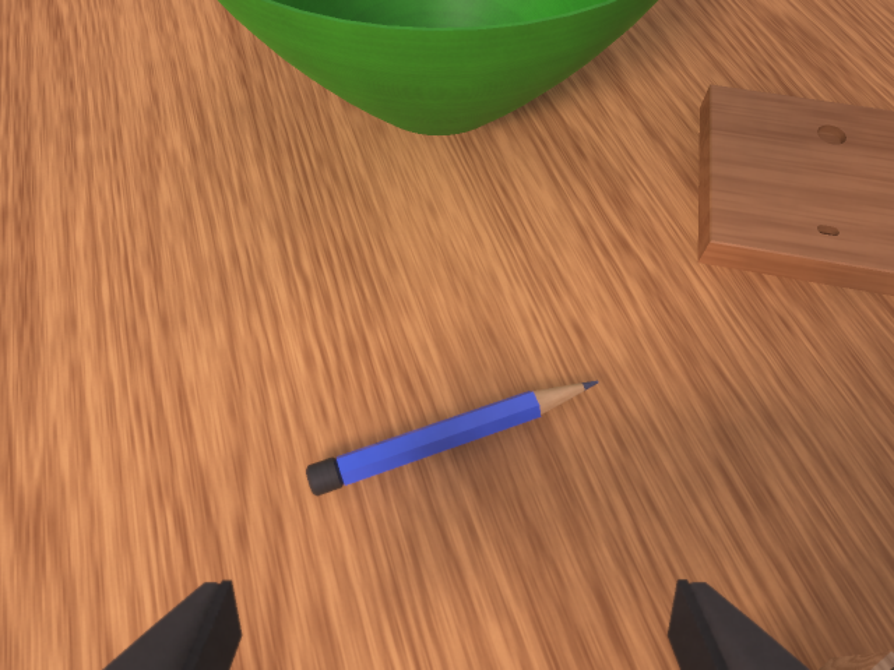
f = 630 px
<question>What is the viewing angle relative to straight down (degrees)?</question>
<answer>30</answer>
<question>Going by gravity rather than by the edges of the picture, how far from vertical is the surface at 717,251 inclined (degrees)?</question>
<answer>0</answer>
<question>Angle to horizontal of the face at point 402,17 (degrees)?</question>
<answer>48</answer>
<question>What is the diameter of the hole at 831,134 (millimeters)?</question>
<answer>10</answer>
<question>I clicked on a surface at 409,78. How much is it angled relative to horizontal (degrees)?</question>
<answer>62</answer>
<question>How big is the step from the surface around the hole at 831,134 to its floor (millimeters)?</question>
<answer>3</answer>
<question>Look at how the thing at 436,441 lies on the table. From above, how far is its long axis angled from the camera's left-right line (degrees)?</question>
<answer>20</answer>
